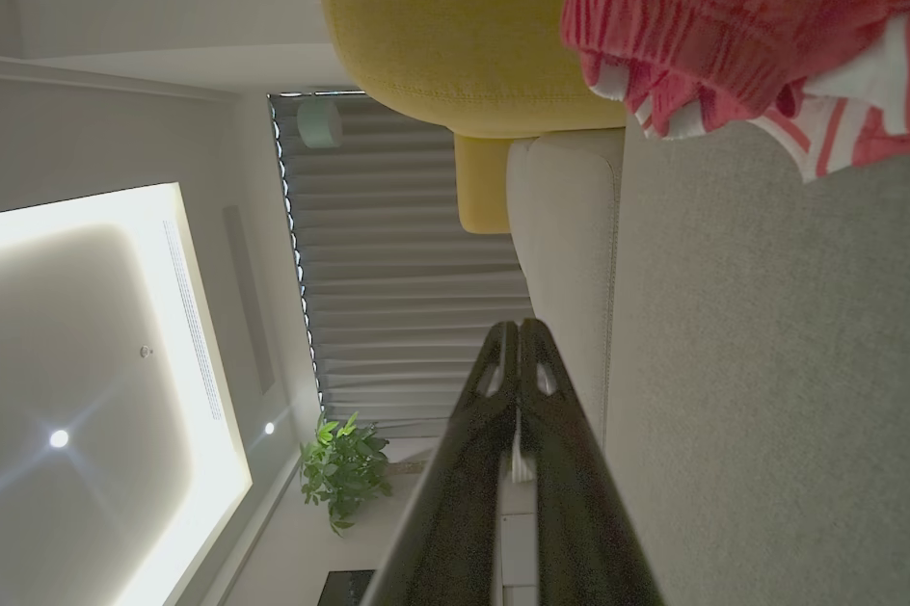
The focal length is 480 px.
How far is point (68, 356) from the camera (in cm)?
206.2
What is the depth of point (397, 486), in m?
3.795
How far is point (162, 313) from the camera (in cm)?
266.8
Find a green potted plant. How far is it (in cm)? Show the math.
Pixel: (342, 465)
Edge pixels: (305, 497), (380, 437)
Apparent span = √((380 - 305)² + (497 - 437)²) = 96 px
Real span ≈ 69.3 cm
Distance from the camera = focal length · real span / apparent span = 480 · 69.3 / 96 = 346.5 cm
